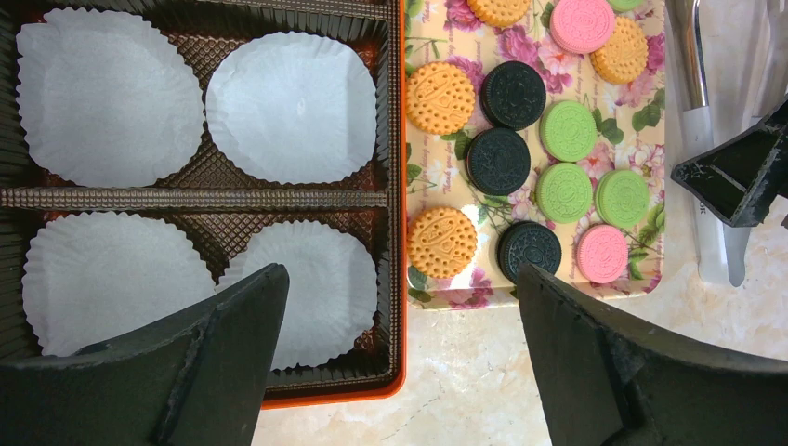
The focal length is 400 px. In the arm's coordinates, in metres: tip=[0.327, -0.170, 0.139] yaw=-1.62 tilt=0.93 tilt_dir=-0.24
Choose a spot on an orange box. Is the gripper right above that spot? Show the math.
Orange box: at (186, 198)
Going straight down, the gripper lands at: (358, 260)
Gap right in the picture ≈ -0.093 m
Gap up in the picture ≈ 0.033 m
Picture right, in the arm's axes = (cos(yaw), sin(yaw)) = (cos(-1.62), sin(-1.62)) = (-0.049, -0.999)
Picture up, in the arm's axes = (-sin(yaw), cos(yaw)) = (0.999, -0.049)
Move = gap right · picture right + gap up · picture up = -0.093 · (-0.049, -0.999) + 0.033 · (0.999, -0.049) = (0.038, 0.091) m
Target = tip + move = (0.327, -0.170) + (0.038, 0.091) = (0.365, -0.079) m
Distance to move = √(0.038² + 0.091²) = 0.099 m
Lined up (within 0.02 m)? 0.099 ≥ 0.02, so no
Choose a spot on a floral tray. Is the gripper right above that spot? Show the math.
Floral tray: at (650, 116)
Going straight down, the gripper lands at: (358, 260)
Gap right in the picture ≈ 0.228 m
Gap up in the picture ≈ 0.108 m
Picture right, in the arm's axes = (cos(yaw), sin(yaw)) = (cos(-1.62), sin(-1.62)) = (-0.049, -0.999)
Picture up, in the arm's axes = (-sin(yaw), cos(yaw)) = (0.999, -0.049)
Move = gap right · picture right + gap up · picture up = 0.228 · (-0.049, -0.999) + 0.108 · (0.999, -0.049) = (0.097, -0.233) m
Target = tip + move = (0.327, -0.170) + (0.097, -0.233) = (0.424, -0.403) m
Distance to move = √(0.097² + (-0.233)²) = 0.252 m
Lined up (within 0.02 m)? 0.252 ≥ 0.02, so no
